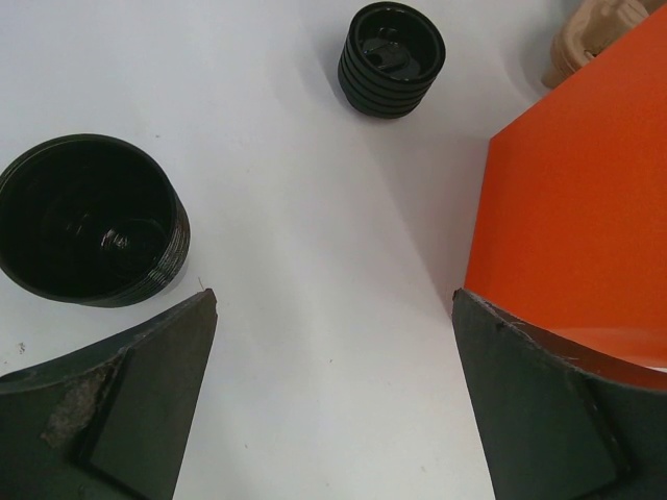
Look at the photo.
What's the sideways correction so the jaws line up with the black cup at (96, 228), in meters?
Left 0.176 m
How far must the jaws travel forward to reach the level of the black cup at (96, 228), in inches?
~4.9 in
